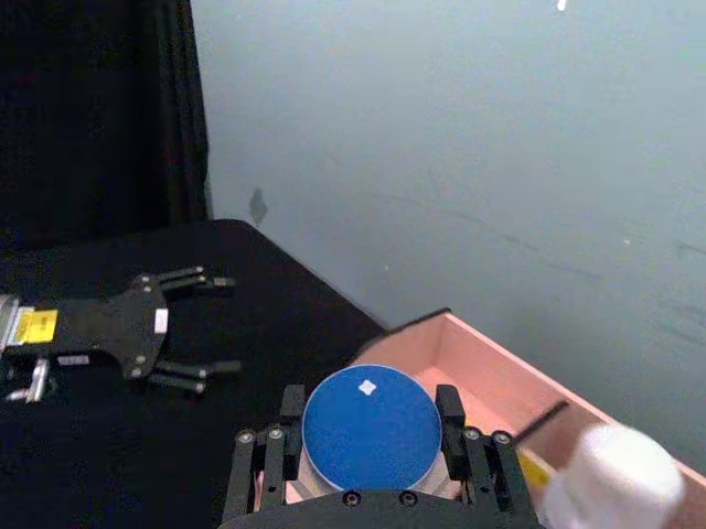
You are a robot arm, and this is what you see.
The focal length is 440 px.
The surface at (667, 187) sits 285 mm from the camera.
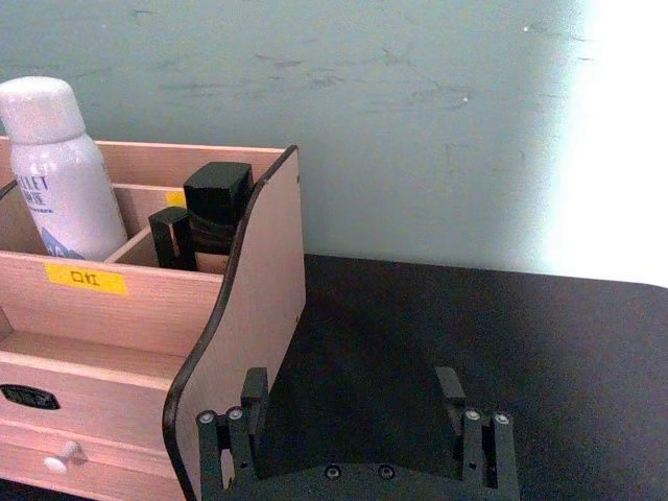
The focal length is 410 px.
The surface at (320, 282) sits 378 mm from the camera.
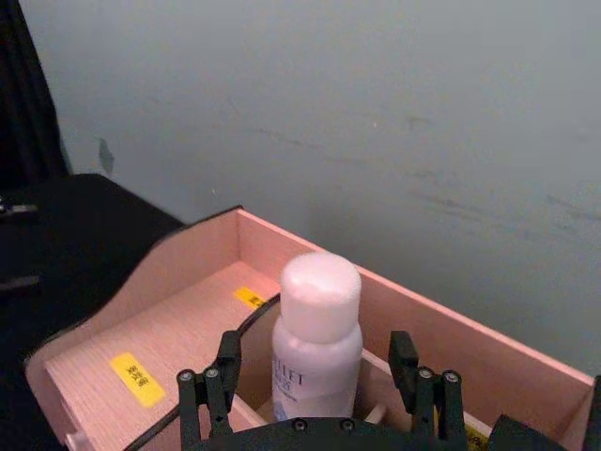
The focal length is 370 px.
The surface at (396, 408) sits 199 mm from the camera.
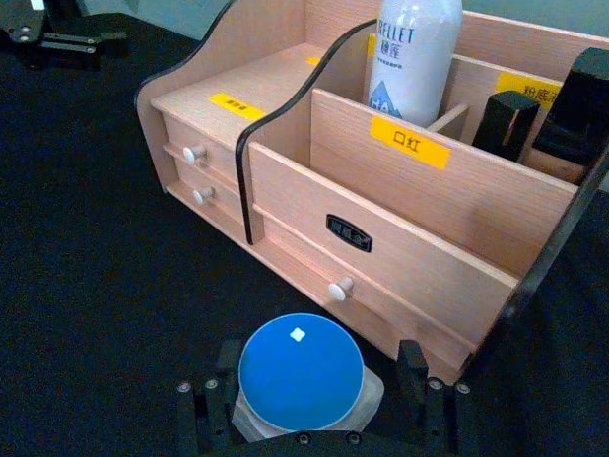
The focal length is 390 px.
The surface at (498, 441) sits 193 mm from the camera.
